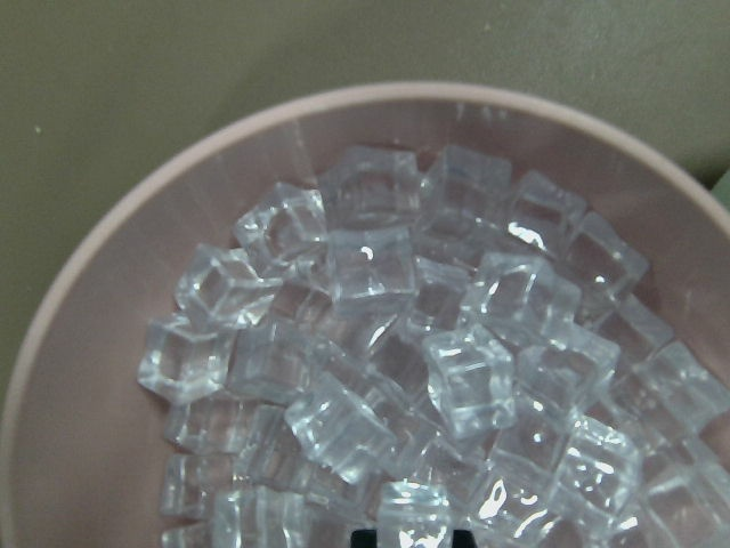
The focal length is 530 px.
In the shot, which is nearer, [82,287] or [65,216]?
[82,287]

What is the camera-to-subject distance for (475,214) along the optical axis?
164 mm

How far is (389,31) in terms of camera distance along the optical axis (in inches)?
8.18

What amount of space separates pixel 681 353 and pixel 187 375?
15.2 centimetres

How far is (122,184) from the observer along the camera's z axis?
0.214 m

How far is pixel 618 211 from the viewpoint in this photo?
6.65 inches

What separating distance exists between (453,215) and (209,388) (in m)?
0.097

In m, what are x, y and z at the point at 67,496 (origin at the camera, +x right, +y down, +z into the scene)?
(-0.082, 0.062, 0.145)

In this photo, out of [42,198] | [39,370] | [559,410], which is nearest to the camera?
[39,370]

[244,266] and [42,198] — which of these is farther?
[42,198]

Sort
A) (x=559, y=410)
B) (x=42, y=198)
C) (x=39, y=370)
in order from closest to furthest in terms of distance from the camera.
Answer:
(x=39, y=370) → (x=559, y=410) → (x=42, y=198)

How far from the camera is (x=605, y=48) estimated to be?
0.209 meters

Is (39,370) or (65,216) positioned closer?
(39,370)

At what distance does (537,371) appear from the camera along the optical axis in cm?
15.6

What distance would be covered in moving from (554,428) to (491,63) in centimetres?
14.0

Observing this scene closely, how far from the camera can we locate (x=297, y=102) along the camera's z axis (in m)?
0.210

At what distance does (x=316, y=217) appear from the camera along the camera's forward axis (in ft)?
0.537

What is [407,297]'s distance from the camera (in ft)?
0.533

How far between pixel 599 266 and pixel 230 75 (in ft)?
0.506

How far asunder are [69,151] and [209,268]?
0.326 ft

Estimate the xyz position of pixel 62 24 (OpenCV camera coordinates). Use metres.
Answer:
(-0.120, -0.098, 0.207)

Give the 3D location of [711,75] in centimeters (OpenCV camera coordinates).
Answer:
(13.9, -7.9, 21.1)

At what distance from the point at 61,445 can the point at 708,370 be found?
0.606ft
